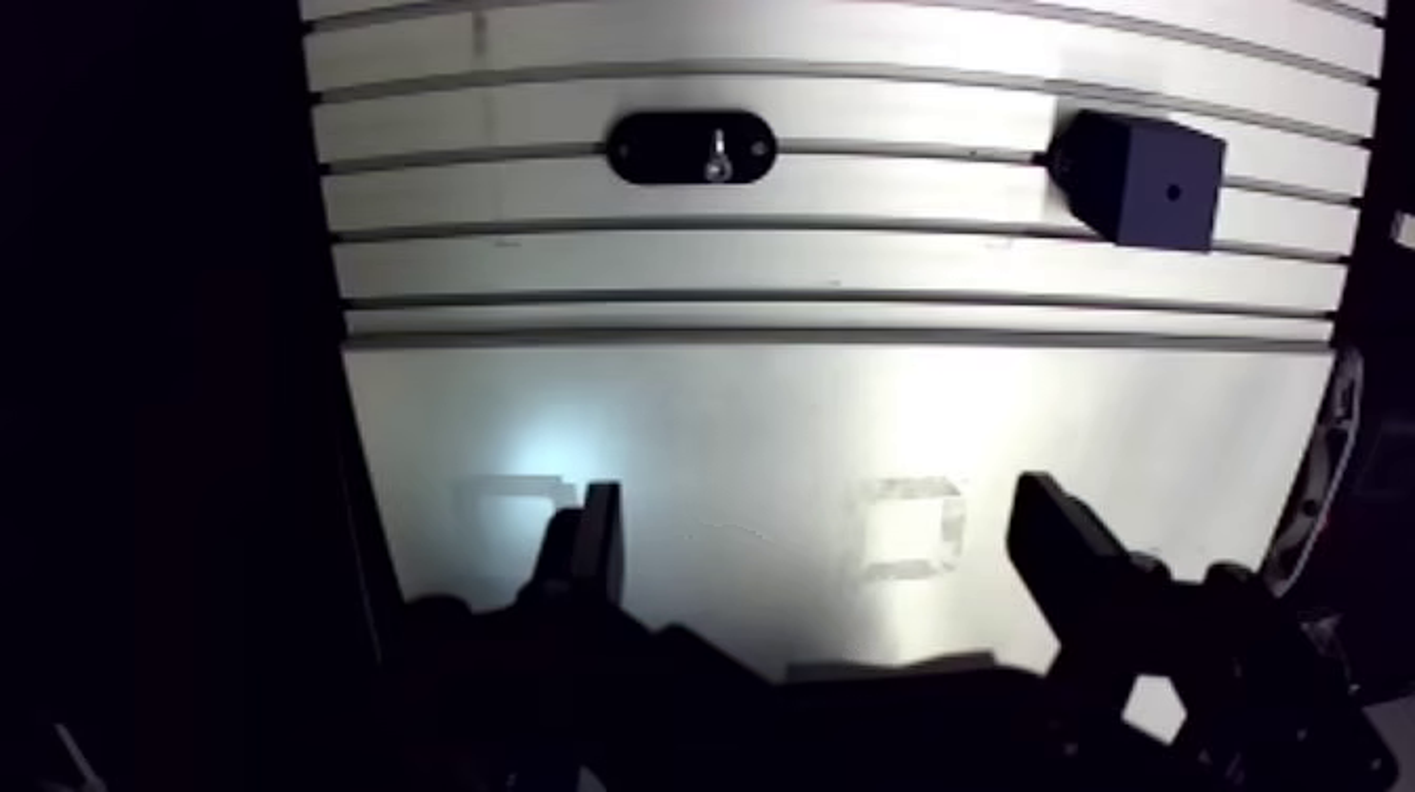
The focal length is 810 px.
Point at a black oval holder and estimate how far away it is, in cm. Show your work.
Position in the image: (653, 150)
Opposite edges: (603, 147), (778, 147)
Size in the image = 778 - 603 = 175 px
Physical size: about 10.7 cm
Depth = focal length * physical size / size in the image = 810 * 10.7 / 175 = 49.5 cm
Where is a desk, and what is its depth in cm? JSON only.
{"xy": [843, 422], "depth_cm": 56.4}
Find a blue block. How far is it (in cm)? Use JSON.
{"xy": [1140, 180], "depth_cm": 41.0}
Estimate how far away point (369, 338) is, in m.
0.554
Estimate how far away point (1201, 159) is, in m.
0.402
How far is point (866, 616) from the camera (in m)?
0.648
